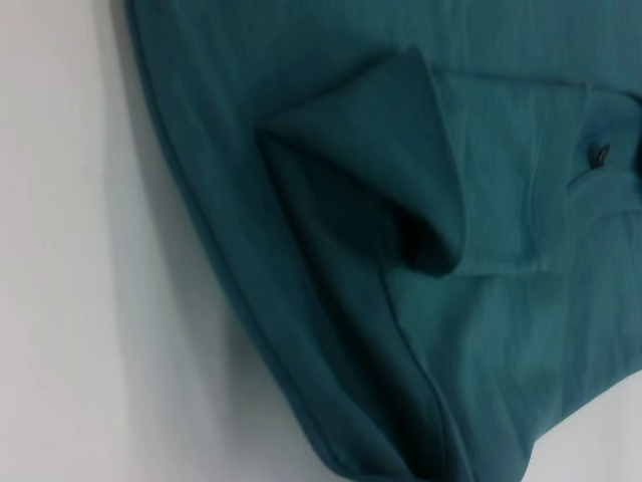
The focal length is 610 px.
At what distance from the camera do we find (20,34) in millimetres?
152

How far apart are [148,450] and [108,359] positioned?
0.094 ft

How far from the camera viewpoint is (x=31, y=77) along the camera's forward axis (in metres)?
0.153

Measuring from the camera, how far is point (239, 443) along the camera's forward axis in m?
0.192

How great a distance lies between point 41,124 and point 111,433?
0.269 feet

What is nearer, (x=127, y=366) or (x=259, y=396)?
(x=127, y=366)

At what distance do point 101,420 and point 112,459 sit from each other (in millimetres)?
11

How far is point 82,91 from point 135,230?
0.128 ft

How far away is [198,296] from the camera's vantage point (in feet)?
0.604

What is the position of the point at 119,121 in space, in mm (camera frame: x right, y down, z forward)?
(-53, -34, 169)

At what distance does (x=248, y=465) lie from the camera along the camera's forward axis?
0.194m

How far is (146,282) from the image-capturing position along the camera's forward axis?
0.565 feet

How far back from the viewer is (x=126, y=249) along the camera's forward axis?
6.63 inches

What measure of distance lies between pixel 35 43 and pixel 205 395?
107 millimetres

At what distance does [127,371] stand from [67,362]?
17 mm

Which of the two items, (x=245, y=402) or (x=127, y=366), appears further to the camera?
(x=245, y=402)

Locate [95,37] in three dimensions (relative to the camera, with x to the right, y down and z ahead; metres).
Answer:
(-0.058, -0.056, 0.165)

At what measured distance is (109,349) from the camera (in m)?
0.164

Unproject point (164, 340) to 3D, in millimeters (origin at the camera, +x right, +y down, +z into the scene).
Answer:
(-43, 27, 175)

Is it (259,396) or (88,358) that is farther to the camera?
(259,396)

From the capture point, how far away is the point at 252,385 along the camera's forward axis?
0.647ft
